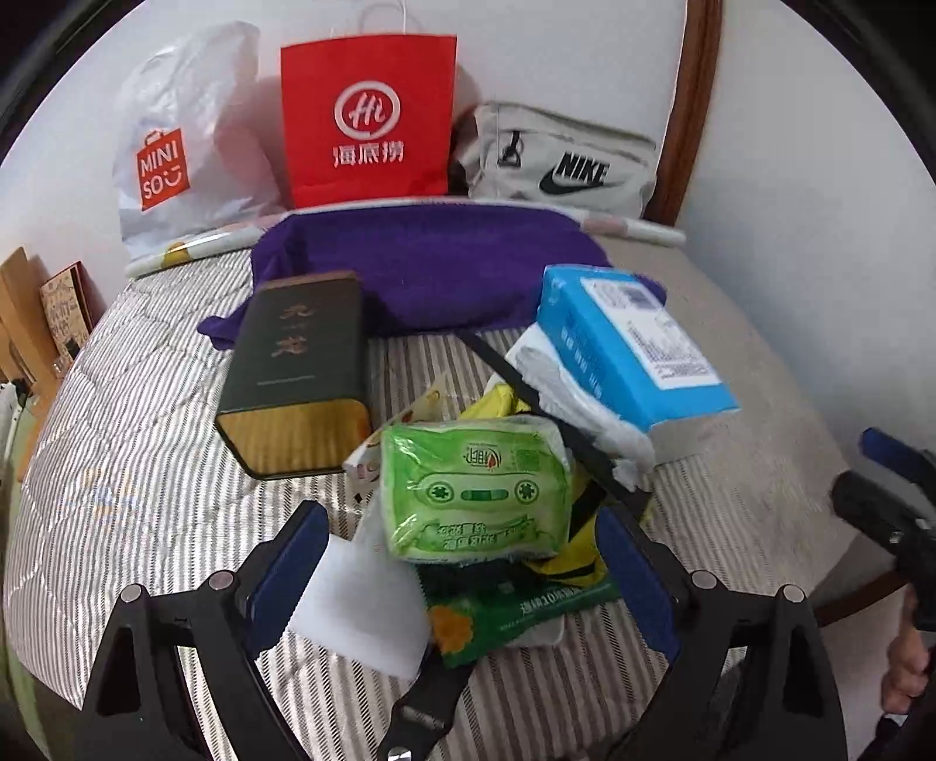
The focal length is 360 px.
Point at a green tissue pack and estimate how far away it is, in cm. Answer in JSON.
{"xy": [466, 490], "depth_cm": 12.7}
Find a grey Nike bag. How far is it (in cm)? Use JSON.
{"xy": [527, 154], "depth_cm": 41.4}
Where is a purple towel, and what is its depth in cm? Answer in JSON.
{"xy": [437, 268], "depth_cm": 34.4}
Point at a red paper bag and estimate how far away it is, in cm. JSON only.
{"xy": [365, 104], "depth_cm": 32.4}
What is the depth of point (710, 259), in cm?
55.6
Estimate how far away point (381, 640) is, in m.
0.117
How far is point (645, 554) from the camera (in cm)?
7.6
